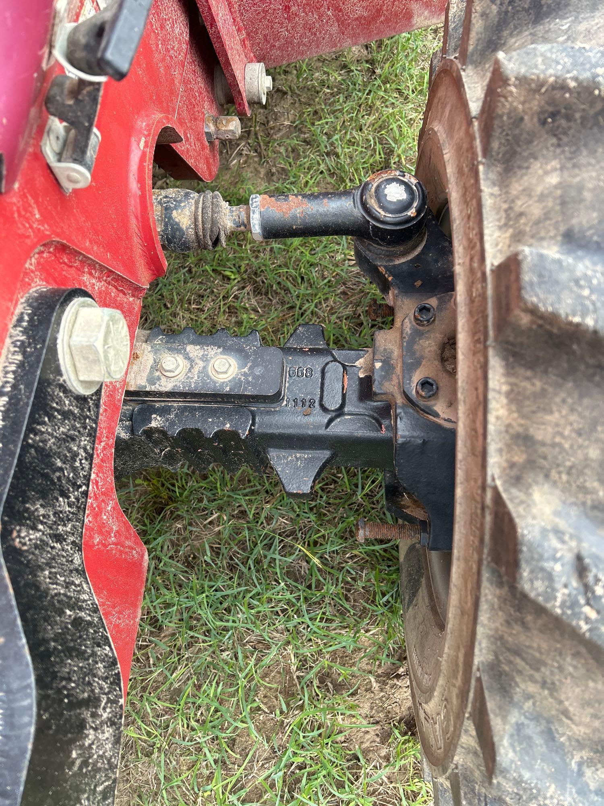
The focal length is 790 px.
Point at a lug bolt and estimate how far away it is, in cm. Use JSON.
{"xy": [386, 531], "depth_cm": 83.9}
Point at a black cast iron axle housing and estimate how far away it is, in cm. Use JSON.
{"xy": [308, 373], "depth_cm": 74.1}
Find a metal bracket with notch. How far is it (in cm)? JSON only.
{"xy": [65, 156], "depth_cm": 53.6}
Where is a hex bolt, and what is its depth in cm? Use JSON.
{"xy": [92, 345], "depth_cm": 53.6}
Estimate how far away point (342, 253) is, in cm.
106.4
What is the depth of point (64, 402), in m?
0.544
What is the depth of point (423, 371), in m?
0.667
